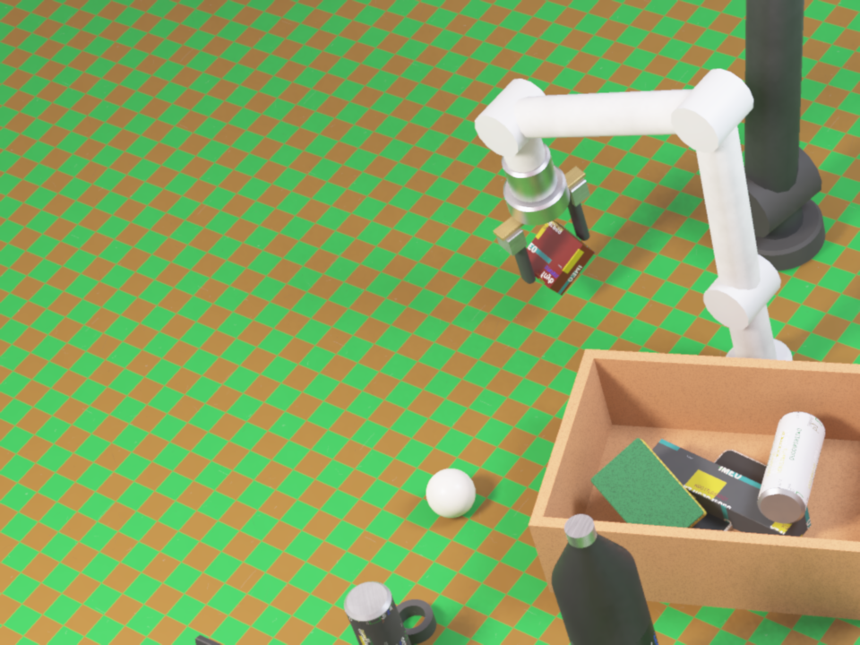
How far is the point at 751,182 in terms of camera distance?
3.247 meters

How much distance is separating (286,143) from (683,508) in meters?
0.938

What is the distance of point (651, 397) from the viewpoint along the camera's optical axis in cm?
315.0

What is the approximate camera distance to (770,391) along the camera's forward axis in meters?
3.084

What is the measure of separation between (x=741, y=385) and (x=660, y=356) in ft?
0.317

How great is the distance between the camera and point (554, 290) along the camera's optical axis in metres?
3.294

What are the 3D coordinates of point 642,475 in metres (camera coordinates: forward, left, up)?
(3.038, -0.237, -0.170)

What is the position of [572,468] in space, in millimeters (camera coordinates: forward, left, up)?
(3074, -161, -164)

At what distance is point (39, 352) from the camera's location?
3527 mm

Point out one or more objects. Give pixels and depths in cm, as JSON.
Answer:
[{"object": "bottle", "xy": [599, 589], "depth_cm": 272.8}]

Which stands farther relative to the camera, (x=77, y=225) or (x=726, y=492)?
(x=77, y=225)

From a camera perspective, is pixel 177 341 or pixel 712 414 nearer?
pixel 712 414

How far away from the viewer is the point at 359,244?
3528 millimetres

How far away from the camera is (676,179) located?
11.397 ft

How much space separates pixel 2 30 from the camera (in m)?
4.025

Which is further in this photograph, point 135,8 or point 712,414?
point 135,8

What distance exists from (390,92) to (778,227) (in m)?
0.668

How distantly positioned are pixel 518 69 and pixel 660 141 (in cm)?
26.5
